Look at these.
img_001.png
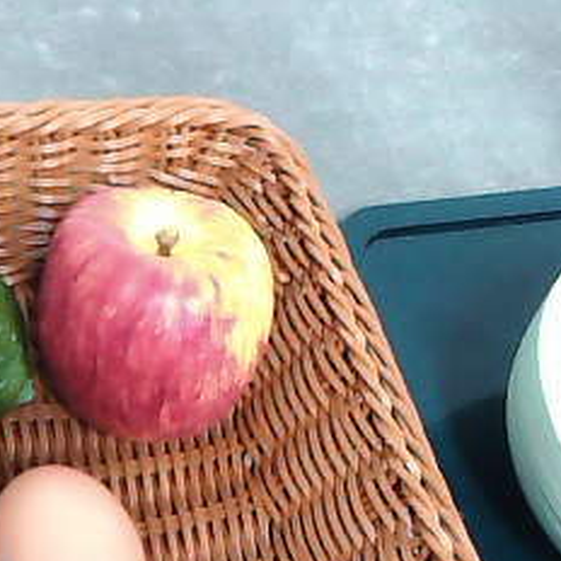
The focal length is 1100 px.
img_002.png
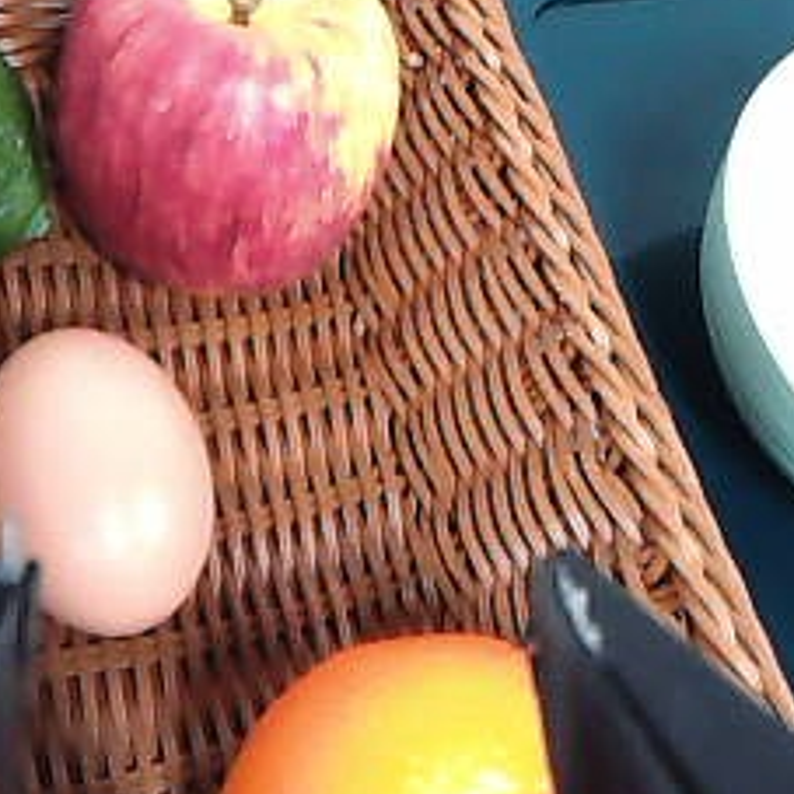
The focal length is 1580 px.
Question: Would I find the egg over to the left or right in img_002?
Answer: Left.

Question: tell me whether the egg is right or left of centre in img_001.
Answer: Left.

